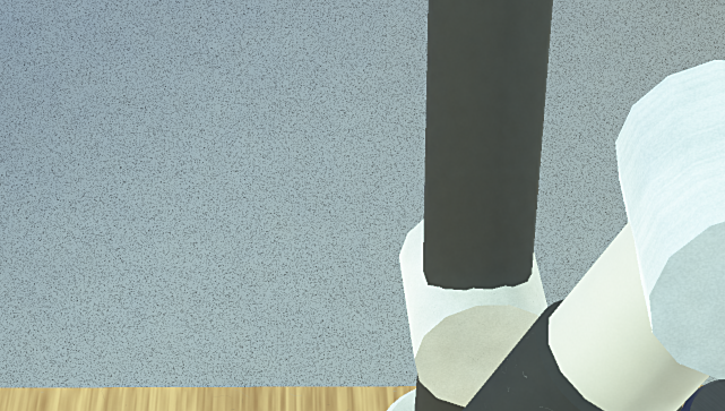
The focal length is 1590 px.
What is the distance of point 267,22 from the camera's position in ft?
8.23

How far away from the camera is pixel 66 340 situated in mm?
1942

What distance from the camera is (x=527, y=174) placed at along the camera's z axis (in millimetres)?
702

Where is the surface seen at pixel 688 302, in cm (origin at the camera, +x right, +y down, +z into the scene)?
(9.1, 2.7, 44.2)

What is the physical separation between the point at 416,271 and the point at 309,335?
1206mm

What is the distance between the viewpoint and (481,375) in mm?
754

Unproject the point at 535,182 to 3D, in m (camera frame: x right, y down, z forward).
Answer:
(0.077, -0.010, 0.712)

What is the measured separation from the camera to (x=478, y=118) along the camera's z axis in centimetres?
67.3

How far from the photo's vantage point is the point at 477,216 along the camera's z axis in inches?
27.83

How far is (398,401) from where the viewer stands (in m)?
0.85

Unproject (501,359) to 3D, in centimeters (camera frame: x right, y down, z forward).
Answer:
(6.5, 7.2, 74.8)

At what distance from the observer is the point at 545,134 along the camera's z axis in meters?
2.30

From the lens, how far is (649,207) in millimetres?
454
